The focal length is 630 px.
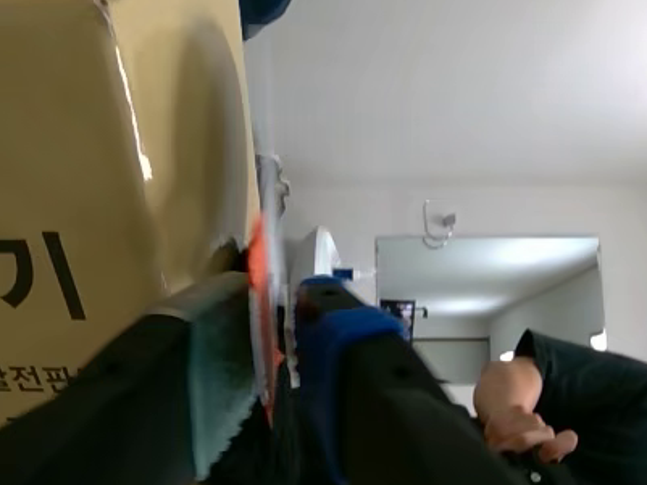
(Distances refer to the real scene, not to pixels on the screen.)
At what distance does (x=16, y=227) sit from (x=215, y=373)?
0.140 feet

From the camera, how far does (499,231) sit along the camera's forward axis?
8.035 feet

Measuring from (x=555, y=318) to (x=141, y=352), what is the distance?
9.655ft

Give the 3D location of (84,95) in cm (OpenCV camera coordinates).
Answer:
(-3.6, -2.2, 9.7)

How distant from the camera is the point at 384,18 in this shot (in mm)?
1494

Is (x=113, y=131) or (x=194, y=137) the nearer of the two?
(x=113, y=131)

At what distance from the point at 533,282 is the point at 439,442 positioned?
298.5 cm

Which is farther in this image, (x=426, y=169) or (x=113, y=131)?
(x=426, y=169)

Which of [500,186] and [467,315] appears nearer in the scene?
[500,186]

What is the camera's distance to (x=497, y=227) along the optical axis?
2.453 meters

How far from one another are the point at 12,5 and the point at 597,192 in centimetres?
257.7

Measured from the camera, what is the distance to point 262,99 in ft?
6.180

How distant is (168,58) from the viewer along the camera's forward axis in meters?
0.120

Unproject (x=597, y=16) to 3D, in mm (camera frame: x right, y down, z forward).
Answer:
(620, -510, 1435)

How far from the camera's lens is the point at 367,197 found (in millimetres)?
2543

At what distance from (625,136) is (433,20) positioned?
88.3 cm

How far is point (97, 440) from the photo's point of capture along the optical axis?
73 mm

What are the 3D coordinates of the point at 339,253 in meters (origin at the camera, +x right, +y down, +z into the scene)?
(0.064, 0.047, 2.507)

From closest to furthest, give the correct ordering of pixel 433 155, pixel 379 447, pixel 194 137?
pixel 379 447 → pixel 194 137 → pixel 433 155

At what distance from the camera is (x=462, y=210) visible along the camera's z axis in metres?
2.482

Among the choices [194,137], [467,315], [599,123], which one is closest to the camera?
[194,137]

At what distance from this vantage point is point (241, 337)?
4.64 inches

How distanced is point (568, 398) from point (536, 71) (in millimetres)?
1060
